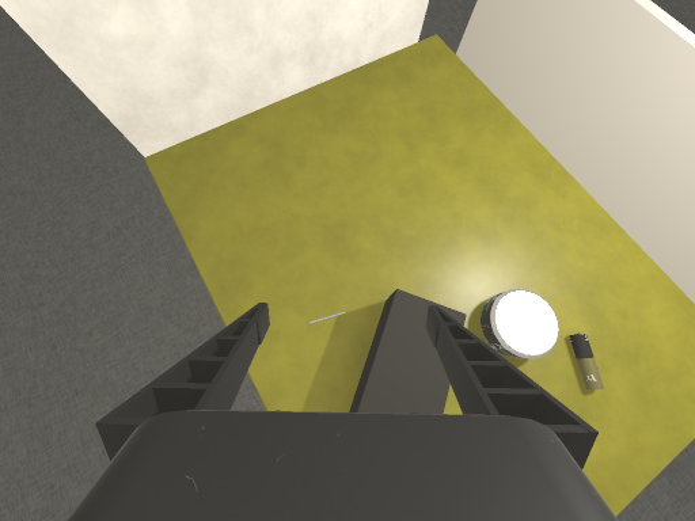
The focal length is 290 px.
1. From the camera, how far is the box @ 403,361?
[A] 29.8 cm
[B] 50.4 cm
A
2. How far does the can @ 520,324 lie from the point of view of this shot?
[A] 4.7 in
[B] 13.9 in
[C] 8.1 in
B
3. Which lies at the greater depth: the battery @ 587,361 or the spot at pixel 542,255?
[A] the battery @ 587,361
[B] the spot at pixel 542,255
B
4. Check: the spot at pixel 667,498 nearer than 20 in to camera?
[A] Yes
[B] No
B
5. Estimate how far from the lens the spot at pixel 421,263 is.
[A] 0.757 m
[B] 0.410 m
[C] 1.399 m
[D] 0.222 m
B
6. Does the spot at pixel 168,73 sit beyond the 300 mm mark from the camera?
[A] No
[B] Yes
B
